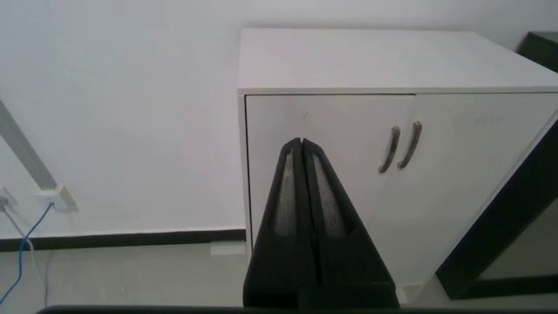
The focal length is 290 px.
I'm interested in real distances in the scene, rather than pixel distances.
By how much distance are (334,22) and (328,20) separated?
0.043 ft

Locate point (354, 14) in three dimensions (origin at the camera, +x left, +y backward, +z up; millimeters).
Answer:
(-152, -570, 293)

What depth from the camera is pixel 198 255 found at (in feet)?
3.181

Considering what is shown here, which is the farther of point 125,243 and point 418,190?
point 125,243

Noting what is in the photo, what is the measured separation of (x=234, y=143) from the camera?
73.7 cm

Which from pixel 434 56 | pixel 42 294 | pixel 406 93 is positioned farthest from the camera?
pixel 42 294

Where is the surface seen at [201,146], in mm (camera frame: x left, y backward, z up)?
(197, -742, 39)

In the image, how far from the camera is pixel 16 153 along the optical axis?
0.689 meters

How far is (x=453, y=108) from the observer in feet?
1.343

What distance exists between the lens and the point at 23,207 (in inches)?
32.96

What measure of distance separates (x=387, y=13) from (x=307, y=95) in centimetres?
34.8

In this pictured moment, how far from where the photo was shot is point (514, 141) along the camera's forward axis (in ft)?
1.530

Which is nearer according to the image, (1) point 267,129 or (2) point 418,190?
(1) point 267,129

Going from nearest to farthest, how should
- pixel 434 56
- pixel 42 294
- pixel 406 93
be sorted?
1. pixel 406 93
2. pixel 434 56
3. pixel 42 294

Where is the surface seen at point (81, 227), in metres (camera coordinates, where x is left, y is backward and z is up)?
(0.626, -0.911, -0.211)

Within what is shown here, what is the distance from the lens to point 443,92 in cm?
38.9

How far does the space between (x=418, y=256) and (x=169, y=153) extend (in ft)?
2.203

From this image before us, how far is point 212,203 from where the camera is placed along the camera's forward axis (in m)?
0.889

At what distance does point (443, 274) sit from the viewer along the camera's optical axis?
91.5 centimetres

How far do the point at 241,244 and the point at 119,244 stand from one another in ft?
1.343

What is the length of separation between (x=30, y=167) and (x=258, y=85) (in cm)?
71.0

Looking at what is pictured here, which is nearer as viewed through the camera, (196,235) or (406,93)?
(406,93)

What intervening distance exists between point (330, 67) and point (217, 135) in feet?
1.280
